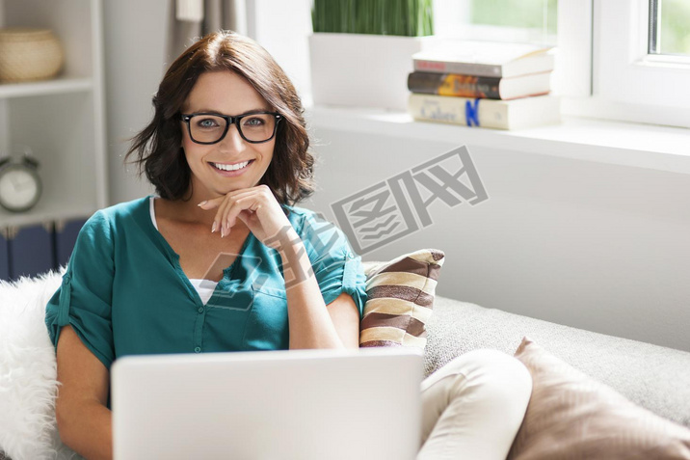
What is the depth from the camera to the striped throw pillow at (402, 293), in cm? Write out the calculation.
Edges: (420, 249), (419, 349)
Physical size across the line of sight ≈ 20.2 cm
Size in the image = √((420 - 419)² + (349 - 249)²) = 100 px
Focal length ≈ 850 px
Depth = focal length · physical size / size in the image = 850 · 20.2 / 100 = 171.7 cm
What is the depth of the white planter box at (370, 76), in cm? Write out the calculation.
Edges: (309, 37), (433, 41)
Physical size across the line of sight ≈ 35.1 cm
Size in the image = √((433 - 309)² + (41 - 37)²) = 124 px
Depth = focal length · physical size / size in the image = 850 · 35.1 / 124 = 240.6 cm
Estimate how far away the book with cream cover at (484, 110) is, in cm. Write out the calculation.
Edges: (409, 112), (560, 113)
Physical size across the line of sight ≈ 37.0 cm
Size in the image = √((560 - 409)² + (113 - 112)²) = 151 px
Depth = focal length · physical size / size in the image = 850 · 37.0 / 151 = 208.3 cm
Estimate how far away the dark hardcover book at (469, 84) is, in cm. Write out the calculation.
Edges: (407, 86), (551, 86)
Physical size across the line of sight ≈ 35.2 cm
Size in the image = 551 - 407 = 144 px
Depth = focal length · physical size / size in the image = 850 · 35.2 / 144 = 207.8 cm
